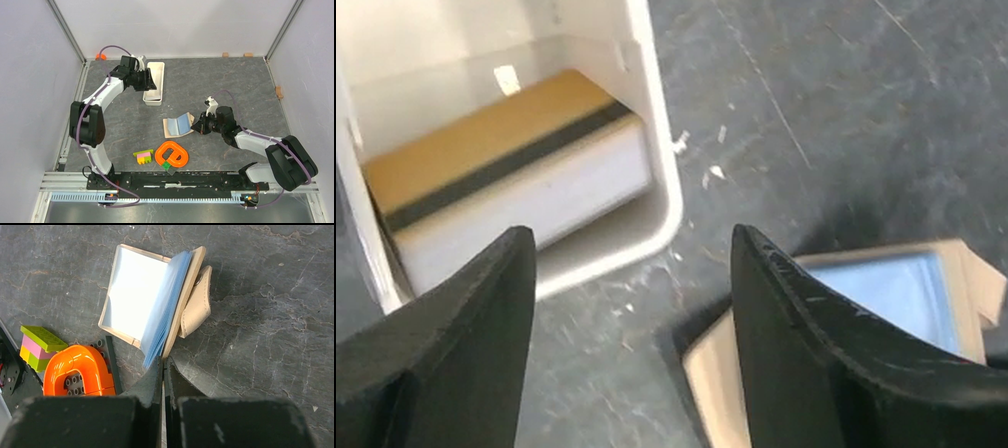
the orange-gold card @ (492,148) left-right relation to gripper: Left.
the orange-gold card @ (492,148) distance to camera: 21.9cm.
